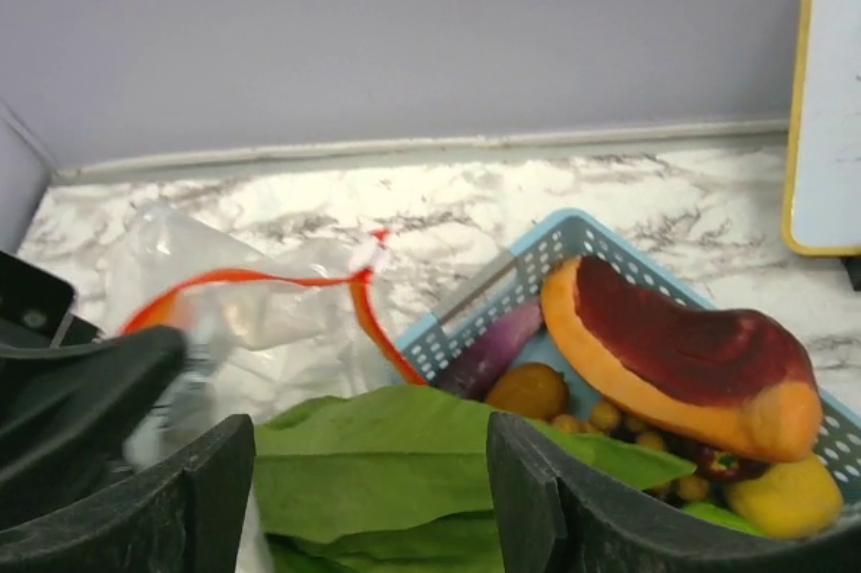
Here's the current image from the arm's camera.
<question>How much left-right adjustment before the fingers are lined up with the yellow fruit at (794, 502)? Measure in mm.</question>
<answer>Just about 258 mm right.</answer>
